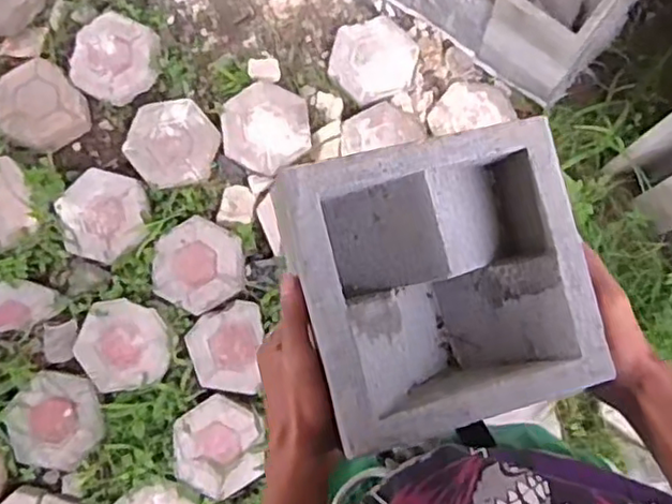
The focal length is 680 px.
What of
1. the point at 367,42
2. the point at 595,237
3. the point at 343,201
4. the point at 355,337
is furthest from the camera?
the point at 367,42

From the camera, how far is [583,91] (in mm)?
1574

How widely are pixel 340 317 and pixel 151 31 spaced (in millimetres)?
1326

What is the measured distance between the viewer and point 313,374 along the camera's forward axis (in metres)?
0.465

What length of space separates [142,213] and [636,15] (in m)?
1.248

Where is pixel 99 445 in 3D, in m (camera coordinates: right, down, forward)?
(-0.498, 0.408, 1.455)

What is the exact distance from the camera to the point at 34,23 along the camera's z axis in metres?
1.617

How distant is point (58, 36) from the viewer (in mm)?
1603

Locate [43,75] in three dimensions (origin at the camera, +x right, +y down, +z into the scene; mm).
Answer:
(-655, -395, 1555)

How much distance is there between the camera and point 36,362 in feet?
4.849

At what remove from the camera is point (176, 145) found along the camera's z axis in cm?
151.6

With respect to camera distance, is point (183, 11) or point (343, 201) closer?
point (343, 201)

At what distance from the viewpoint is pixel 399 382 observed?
0.472m

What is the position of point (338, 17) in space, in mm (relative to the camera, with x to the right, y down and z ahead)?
(6, -564, 1631)

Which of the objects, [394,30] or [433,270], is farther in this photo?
[394,30]

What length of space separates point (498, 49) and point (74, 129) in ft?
3.181

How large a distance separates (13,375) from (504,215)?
1244 mm

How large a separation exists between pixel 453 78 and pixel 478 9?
0.597ft

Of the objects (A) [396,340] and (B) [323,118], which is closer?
(A) [396,340]

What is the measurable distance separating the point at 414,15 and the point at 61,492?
1318 millimetres

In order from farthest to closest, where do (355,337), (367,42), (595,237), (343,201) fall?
(367,42), (595,237), (343,201), (355,337)

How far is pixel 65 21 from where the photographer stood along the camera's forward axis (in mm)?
1604

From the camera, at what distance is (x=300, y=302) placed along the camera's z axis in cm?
47.1
